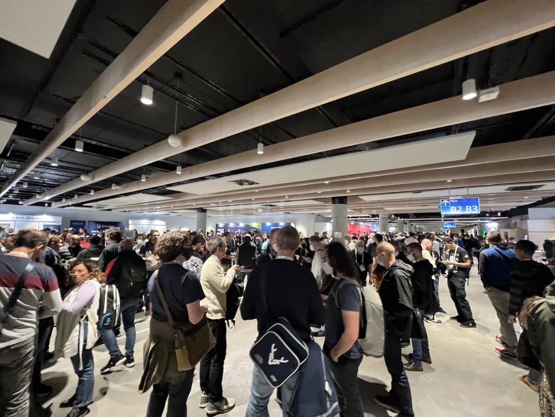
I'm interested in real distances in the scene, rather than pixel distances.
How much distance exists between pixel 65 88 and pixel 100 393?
414cm

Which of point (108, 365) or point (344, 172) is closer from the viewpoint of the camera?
point (108, 365)

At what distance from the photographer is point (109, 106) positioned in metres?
4.16

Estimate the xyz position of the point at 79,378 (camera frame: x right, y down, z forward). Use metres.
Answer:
(-1.77, 1.51, 2.13)

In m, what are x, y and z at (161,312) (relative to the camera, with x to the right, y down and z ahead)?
(-0.80, 0.72, 1.65)

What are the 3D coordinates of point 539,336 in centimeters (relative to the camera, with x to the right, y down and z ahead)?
(172, 84, 157)

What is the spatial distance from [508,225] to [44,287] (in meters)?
23.9

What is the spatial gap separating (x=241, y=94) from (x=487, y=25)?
2904mm

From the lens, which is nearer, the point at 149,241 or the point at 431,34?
the point at 431,34

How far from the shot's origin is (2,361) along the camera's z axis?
168 cm

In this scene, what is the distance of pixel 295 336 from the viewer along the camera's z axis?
4.55ft

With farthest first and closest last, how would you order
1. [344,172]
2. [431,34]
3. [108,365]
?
[344,172] > [108,365] > [431,34]

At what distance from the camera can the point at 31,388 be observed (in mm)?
2219

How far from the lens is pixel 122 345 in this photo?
11.4 ft

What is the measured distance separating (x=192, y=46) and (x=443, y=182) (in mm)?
7797

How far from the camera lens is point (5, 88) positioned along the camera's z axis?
11.9 ft

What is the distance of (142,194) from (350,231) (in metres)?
17.5

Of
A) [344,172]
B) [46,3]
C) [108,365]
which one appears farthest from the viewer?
[344,172]

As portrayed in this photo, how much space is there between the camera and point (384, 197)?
1005cm

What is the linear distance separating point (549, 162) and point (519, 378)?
476 centimetres

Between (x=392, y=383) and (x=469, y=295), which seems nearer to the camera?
(x=392, y=383)

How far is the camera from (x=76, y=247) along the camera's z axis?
4.82 m

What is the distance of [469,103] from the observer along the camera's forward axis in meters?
3.08
